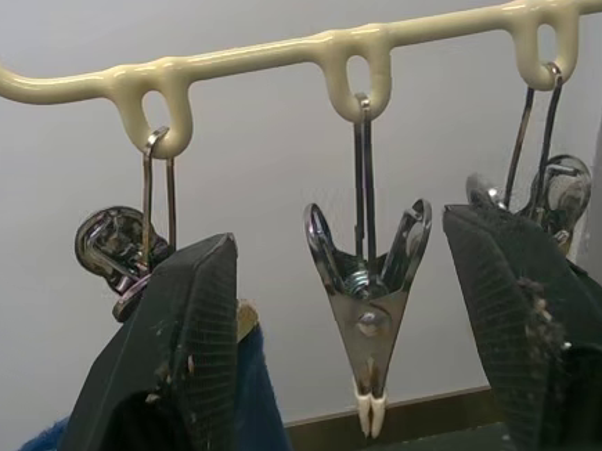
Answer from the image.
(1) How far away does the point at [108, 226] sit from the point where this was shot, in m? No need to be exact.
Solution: approx. 0.15 m
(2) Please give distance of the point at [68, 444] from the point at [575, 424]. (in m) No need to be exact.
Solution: approx. 0.06 m
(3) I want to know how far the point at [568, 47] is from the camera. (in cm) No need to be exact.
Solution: approx. 16 cm
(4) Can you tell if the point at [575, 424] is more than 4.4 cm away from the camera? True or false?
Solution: true
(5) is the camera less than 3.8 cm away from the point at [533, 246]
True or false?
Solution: false
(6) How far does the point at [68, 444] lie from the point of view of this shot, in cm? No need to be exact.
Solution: approx. 6 cm
